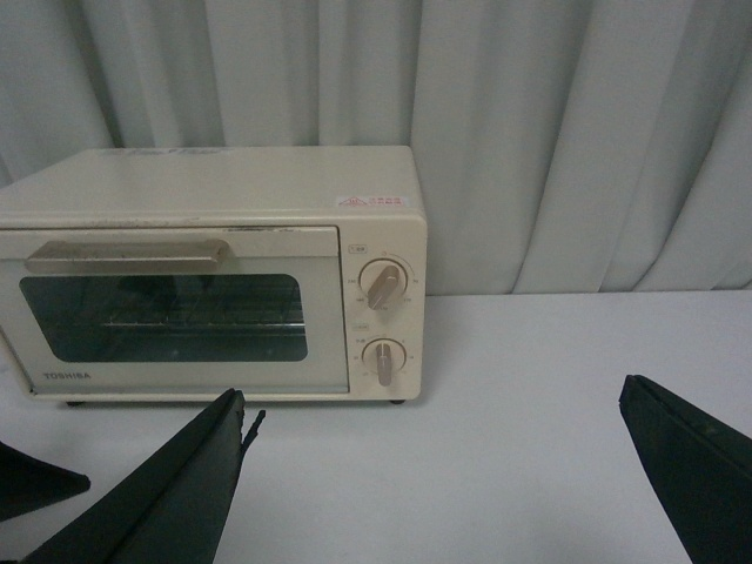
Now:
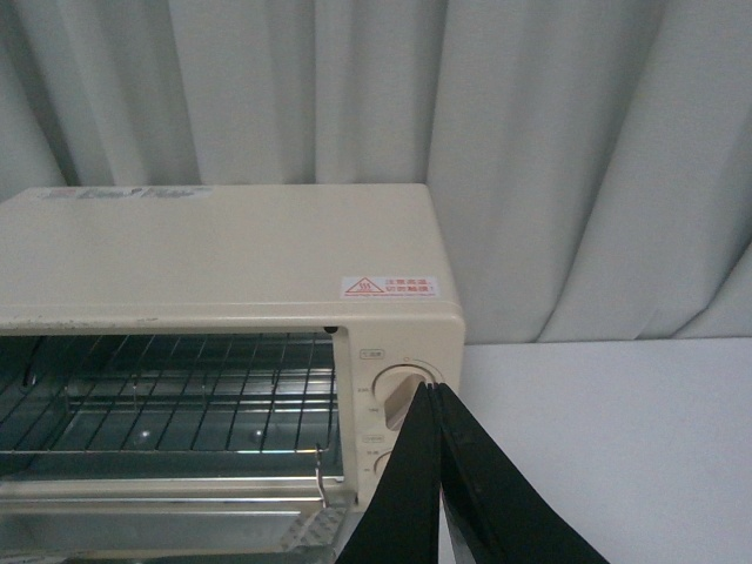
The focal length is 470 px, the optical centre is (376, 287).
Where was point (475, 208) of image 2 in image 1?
[451, 167]
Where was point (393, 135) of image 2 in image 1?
[381, 105]
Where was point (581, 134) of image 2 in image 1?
[536, 104]
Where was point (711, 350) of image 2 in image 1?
[664, 300]
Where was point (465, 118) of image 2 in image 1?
[439, 89]
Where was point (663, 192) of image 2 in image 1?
[605, 151]
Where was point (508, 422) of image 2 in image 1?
[480, 350]
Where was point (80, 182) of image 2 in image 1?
[128, 146]
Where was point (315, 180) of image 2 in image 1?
[318, 142]
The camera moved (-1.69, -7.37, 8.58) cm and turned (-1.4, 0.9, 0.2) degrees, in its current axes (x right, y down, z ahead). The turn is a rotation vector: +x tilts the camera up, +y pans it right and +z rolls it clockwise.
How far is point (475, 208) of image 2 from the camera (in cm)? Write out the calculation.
Same point in image 1: (451, 167)
Lens distortion: small
Corrected for the turn = (451, 167) rotated by (1.4, -0.9, -0.2) degrees = (443, 155)
Shift in y = 155 - 208 = -53 px
Pixels from centre = 155 - 287 = -132 px
Depth = (focal length × move down - pixels from centre × move ahead) / shift = (470 × (-7.37) - (-132) × 8.58) / (-53) = (-3463.9 - (-1132.56)) / (-53) = -2331.34 / (-53) = 44.0 cm
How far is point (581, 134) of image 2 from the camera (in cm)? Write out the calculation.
Same point in image 1: (536, 104)
Lens distortion: small
Corrected for the turn = (536, 104) rotated by (1.4, -0.9, -0.2) degrees = (529, 91)
Shift in x = 529 - 581 = -52 px
Pixels from centre = 529 - 376 = 153 px
Depth = (focal length × move right - pixels from centre × move ahead) / shift = (470 × (-1.69) - 153 × 8.58) / (-52) = (-794.3 - 1312.74) / (-52) = -2107.04 / (-52) = 40.5 cm
